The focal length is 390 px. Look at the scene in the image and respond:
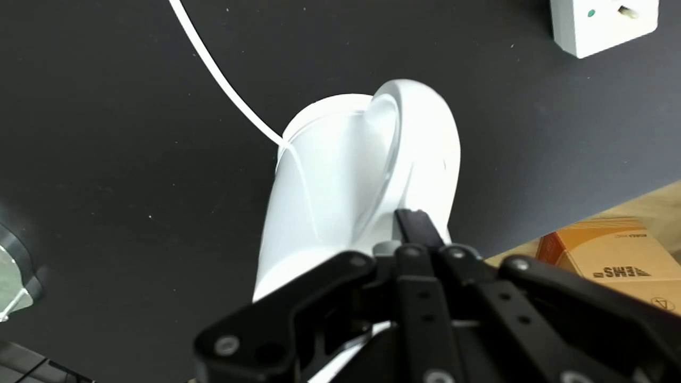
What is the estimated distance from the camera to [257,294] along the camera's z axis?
20.5 centimetres

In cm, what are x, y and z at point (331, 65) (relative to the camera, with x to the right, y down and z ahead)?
(-0.9, -10.2, 30.9)

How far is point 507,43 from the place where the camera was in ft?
0.981

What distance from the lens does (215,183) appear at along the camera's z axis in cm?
38.0

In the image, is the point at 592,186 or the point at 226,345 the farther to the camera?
the point at 592,186

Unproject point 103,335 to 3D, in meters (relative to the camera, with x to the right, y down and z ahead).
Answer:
(-0.330, 0.196, 0.539)

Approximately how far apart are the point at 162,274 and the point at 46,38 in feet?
0.884

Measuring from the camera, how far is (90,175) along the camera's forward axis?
0.375 m

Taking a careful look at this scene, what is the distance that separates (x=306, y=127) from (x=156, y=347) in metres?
0.435

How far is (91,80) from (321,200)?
0.235 m

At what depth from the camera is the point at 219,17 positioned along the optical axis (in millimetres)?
287

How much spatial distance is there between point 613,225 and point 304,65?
1.426 meters

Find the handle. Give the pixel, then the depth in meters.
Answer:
(426,138), 0.187 meters

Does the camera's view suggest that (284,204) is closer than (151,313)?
Yes

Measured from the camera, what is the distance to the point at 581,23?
0.259 meters

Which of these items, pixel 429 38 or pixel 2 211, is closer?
pixel 429 38

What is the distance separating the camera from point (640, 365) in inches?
3.65

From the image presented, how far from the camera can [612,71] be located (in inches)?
12.24
